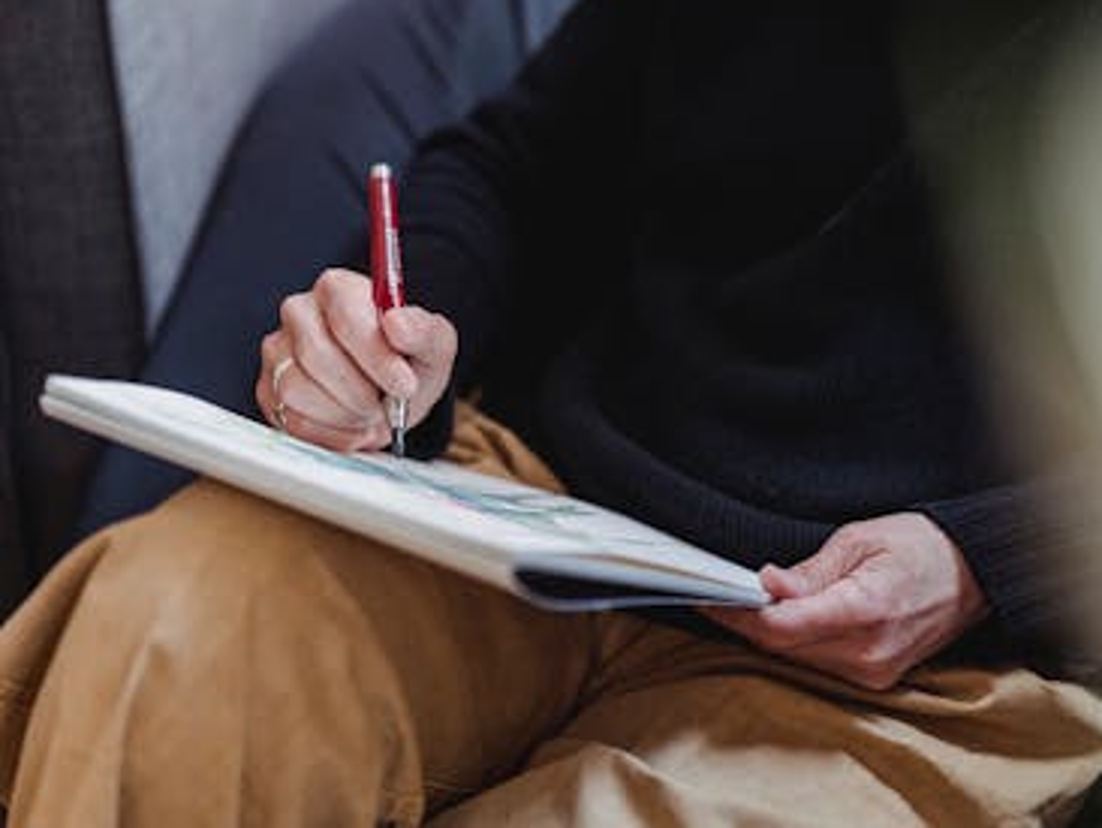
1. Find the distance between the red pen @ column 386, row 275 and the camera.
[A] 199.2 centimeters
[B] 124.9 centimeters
[B] 124.9 centimeters
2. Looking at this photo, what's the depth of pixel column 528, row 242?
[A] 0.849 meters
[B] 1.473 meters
[B] 1.473 meters
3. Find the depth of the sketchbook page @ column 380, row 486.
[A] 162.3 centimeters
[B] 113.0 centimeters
[B] 113.0 centimeters
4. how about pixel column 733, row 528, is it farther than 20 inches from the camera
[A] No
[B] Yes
[B] Yes
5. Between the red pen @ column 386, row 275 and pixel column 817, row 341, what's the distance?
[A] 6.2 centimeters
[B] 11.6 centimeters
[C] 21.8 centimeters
[C] 21.8 centimeters
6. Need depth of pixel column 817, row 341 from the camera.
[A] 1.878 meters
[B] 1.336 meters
[B] 1.336 meters
